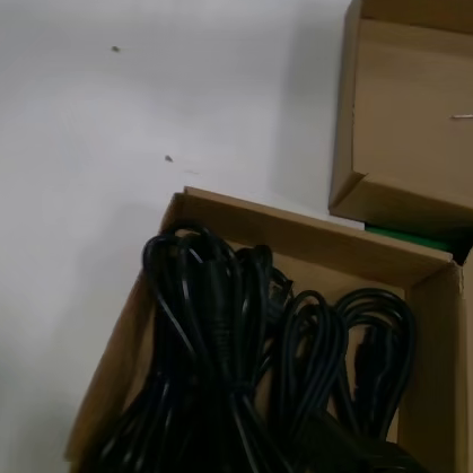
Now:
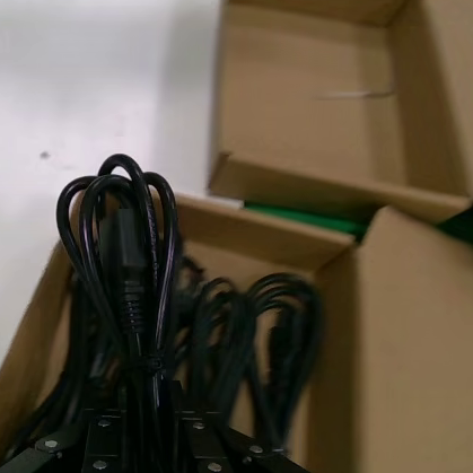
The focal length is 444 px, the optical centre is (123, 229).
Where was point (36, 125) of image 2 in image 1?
[159, 131]
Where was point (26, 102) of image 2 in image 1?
[150, 107]
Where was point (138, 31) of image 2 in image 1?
[262, 43]
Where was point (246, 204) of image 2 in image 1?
[368, 224]
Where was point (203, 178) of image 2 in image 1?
[324, 194]
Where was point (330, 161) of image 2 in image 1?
[462, 187]
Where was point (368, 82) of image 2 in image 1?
out of view
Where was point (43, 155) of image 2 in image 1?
[165, 159]
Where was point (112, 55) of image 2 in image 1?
[235, 66]
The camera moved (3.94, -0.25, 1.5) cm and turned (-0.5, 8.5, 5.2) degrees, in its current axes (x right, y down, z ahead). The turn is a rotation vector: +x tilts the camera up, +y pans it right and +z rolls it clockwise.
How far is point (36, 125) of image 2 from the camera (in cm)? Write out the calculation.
Same point in image 1: (159, 131)
Lens distortion: small
With the camera's turn undone = (159, 131) rotated by (0.5, -8.5, -5.2) degrees = (84, 127)
Shift in x = 84 - 36 = 48 px
Pixels from centre = 84 - 123 = -39 px
Depth = (focal length · move right - pixels from centre · move ahead) / shift = (444 · 3.94 - (-39) · 1.5) / 48 = (1749.36 - (-58.5)) / 48 = 1807.86 / 48 = 37.7 cm
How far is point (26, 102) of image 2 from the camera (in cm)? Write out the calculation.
Same point in image 1: (150, 107)
Lens distortion: small
With the camera's turn undone = (150, 107) rotated by (0.5, -8.5, -5.2) degrees = (73, 103)
Shift in x = 73 - 26 = 47 px
Pixels from centre = 73 - 123 = -50 px
Depth = (focal length · move right - pixels from centre · move ahead) / shift = (444 · 3.94 - (-50) · 1.5) / 47 = (1749.36 - (-75)) / 47 = 1824.36 / 47 = 38.8 cm
